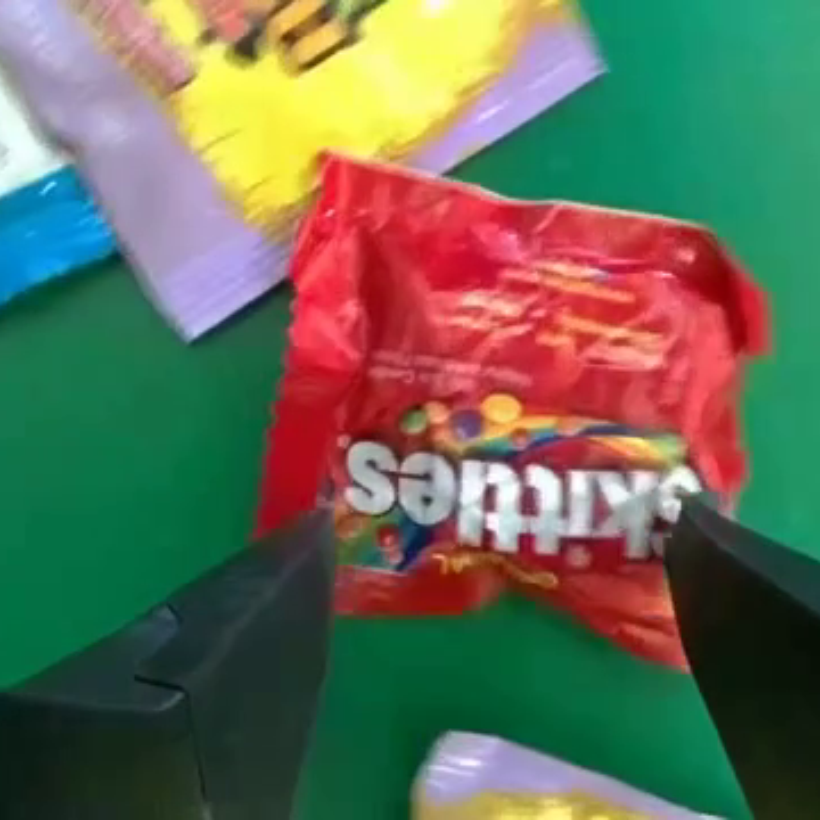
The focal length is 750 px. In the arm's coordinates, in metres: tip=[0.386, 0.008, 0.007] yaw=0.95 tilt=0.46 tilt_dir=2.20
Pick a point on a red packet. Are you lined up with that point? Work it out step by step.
Red packet: pixel (518, 433)
Going straight down, the gripper lands at: (512, 540)
Gap right in the picture: about 0.001 m
Gap up in the picture: about 0.016 m
Picture right, in the arm's axes = (cos(yaw), sin(yaw)) = (cos(0.95), sin(0.95)) = (0.582, 0.813)
Picture up, in the arm's axes = (-sin(yaw), cos(yaw)) = (-0.813, 0.582)
Move = gap right * picture right + gap up * picture up = 0.001 * (0.582, 0.813) + 0.016 * (-0.813, 0.582) = (-0.012, 0.010) m
New position = tip + move = (0.386, 0.008) + (-0.012, 0.010) = (0.374, 0.018) m
Distance to move = sqrt((-0.012)^2 + 0.010^2) = 0.016 m
Lined up (within 0.02 m)? 0.016 < 0.02, so yes
